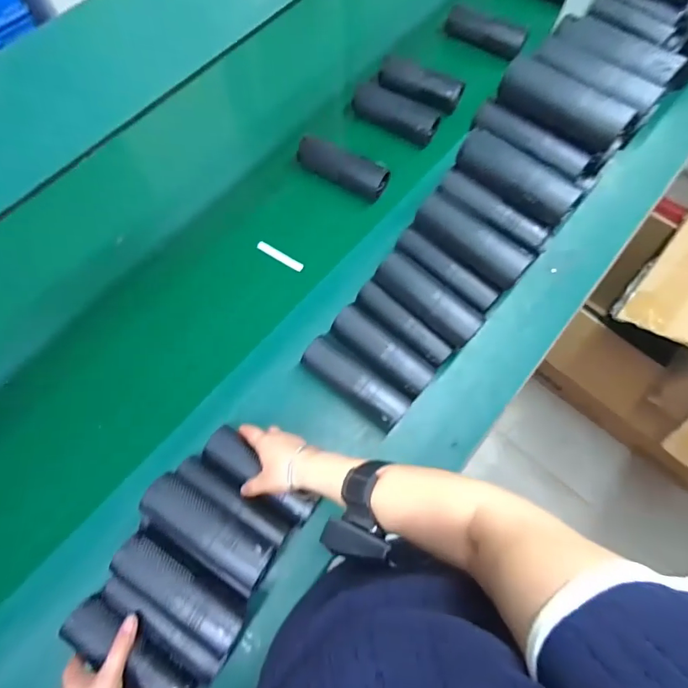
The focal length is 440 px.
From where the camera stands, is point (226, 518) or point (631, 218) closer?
point (226, 518)

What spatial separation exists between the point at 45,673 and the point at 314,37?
4.111ft

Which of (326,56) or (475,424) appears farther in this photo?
(326,56)

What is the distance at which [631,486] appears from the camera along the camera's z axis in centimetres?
131.3

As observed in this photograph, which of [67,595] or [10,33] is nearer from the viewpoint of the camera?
[67,595]

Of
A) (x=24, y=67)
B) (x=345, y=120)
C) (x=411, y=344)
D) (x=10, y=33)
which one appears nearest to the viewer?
(x=411, y=344)

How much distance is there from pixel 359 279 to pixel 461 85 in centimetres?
41.9

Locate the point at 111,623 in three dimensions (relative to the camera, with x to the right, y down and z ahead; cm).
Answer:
(-27.0, 32.4, 51.3)

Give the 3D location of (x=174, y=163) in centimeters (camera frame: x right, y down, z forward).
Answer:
(-37.9, -40.4, 97.0)

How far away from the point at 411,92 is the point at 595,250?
43.7cm

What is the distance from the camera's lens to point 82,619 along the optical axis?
50.7 cm

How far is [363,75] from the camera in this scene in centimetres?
111.3

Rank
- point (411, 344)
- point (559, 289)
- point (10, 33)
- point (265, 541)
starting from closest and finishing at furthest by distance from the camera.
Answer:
point (265, 541) < point (411, 344) < point (559, 289) < point (10, 33)

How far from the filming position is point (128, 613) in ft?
1.64

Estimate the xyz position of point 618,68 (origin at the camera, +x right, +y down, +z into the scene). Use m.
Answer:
(0.336, -0.337, 0.537)

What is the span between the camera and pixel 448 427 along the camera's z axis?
650 mm

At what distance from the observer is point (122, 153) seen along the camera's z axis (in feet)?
2.97

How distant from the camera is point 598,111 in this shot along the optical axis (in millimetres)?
526

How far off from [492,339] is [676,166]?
1.611 feet

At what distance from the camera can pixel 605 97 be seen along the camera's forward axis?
1.703ft

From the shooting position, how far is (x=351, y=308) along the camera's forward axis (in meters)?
0.66

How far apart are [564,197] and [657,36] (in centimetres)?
55.7

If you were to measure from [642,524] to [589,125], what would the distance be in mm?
1223
